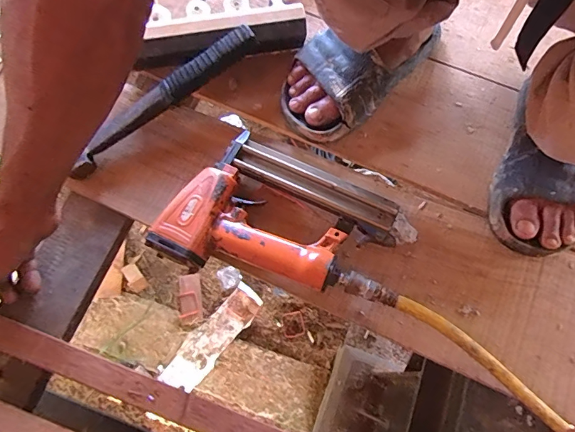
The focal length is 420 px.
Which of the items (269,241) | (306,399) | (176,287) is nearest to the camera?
(269,241)

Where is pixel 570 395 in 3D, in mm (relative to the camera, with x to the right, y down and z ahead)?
(298, 189, 426)

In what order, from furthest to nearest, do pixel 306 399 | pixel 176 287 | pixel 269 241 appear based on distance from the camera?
pixel 176 287, pixel 306 399, pixel 269 241

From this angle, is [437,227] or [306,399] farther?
[306,399]

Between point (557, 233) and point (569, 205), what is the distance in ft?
0.117

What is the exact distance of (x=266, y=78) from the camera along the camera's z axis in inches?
22.30

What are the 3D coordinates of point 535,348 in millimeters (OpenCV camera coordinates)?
(271, 145, 444)

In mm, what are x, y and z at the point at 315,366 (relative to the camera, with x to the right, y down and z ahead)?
(86, 459, 1275)

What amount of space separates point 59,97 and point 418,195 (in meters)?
0.389

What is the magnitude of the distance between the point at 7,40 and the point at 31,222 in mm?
177

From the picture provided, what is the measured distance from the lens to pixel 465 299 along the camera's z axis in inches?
18.33

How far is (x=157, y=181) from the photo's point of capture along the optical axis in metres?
0.522

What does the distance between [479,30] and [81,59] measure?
54.1 centimetres

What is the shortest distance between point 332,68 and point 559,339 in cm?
40.7

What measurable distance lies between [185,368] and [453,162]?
1052mm

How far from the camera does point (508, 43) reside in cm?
57.5

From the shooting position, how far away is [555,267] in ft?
1.554

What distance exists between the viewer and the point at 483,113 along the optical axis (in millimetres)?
546

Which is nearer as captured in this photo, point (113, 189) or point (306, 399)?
point (113, 189)

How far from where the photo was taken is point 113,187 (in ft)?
1.715

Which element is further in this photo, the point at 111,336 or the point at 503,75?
the point at 111,336

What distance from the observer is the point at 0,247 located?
412mm

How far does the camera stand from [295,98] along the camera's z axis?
1.731 feet
